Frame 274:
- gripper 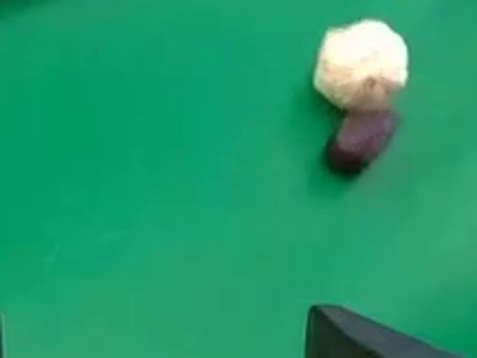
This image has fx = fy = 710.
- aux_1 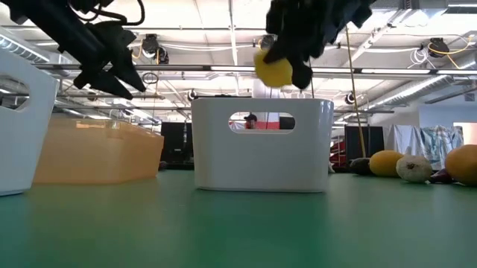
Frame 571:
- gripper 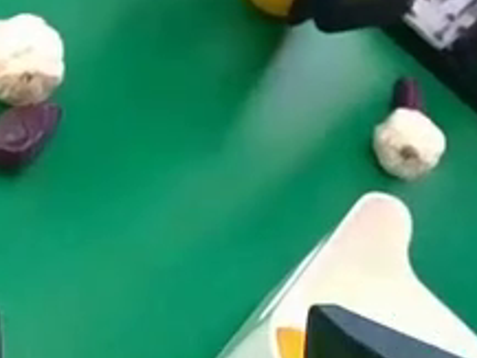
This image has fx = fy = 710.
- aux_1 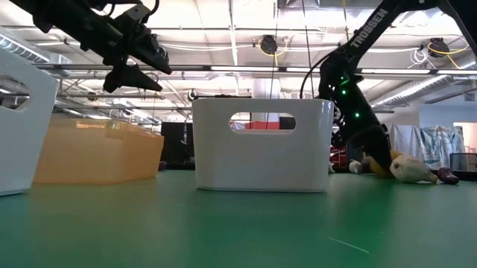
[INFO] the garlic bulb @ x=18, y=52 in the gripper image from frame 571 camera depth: 33.9 cm.
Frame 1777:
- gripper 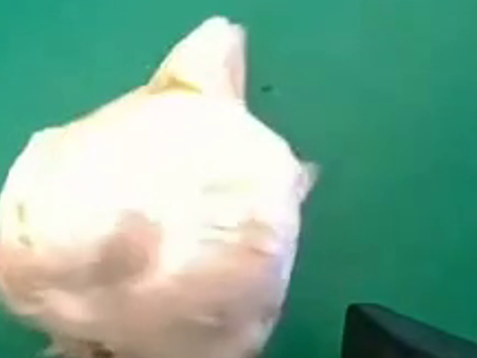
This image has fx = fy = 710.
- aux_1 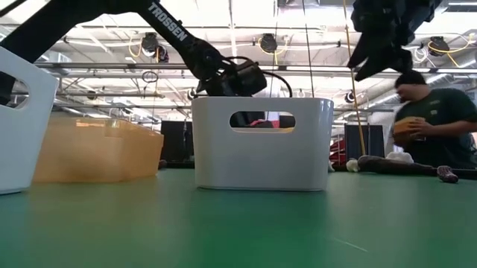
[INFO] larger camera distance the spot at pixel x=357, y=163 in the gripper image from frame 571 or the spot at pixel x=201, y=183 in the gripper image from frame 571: The spot at pixel x=357, y=163 in the gripper image from frame 571.
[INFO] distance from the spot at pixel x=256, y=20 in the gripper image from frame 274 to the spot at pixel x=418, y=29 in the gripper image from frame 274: 10.9 cm.
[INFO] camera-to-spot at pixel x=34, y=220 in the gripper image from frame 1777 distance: 9.1 cm.
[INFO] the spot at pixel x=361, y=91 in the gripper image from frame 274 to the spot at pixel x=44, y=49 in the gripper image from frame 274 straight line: 16.3 cm.
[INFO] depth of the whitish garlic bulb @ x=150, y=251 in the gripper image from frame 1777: 9.2 cm.
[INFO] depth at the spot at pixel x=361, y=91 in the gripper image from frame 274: 38.6 cm.
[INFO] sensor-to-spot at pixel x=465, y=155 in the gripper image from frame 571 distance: 60.6 cm.
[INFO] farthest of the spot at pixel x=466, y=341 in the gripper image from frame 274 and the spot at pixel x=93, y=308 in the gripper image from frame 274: The spot at pixel x=466, y=341 in the gripper image from frame 274.
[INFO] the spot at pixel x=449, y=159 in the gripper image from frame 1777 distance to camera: 13.7 cm.
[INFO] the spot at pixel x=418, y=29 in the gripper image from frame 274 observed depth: 47.8 cm.
